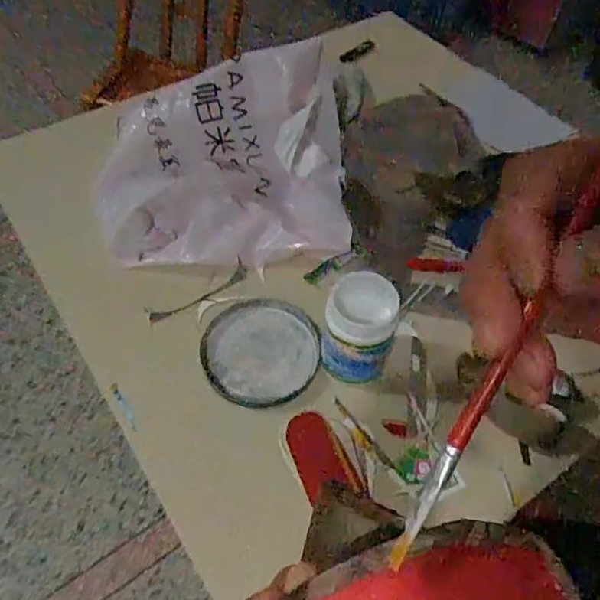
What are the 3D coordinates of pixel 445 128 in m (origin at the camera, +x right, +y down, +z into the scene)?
(0.217, -0.254, 0.808)

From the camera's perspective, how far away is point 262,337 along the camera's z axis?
1.987 feet

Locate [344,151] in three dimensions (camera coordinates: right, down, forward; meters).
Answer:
(0.060, -0.198, 0.724)

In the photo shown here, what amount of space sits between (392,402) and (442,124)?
457 mm

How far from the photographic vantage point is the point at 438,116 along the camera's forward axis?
81.1cm

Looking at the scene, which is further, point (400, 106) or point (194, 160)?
point (400, 106)

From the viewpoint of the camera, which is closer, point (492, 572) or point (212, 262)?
point (492, 572)

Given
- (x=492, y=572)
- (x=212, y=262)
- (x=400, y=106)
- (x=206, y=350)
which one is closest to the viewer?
(x=492, y=572)

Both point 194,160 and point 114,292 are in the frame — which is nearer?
point 114,292

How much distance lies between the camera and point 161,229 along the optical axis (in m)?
0.656

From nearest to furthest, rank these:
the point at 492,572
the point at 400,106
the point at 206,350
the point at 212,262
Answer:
the point at 492,572 < the point at 206,350 < the point at 212,262 < the point at 400,106

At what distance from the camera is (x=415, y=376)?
58.7 centimetres

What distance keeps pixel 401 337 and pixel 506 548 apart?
40.8 cm

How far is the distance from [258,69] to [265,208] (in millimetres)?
173

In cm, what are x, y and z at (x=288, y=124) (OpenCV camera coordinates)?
(-1.5, -22.7, 70.3)

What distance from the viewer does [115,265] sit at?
2.093ft

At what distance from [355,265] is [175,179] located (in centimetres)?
24.7

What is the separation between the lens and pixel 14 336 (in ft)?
1.966

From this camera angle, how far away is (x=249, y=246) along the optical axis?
658 millimetres

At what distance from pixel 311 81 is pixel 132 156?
250 mm

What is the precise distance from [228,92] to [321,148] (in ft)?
0.452

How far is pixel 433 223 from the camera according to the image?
27.60 inches

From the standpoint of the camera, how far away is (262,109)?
27.32 inches
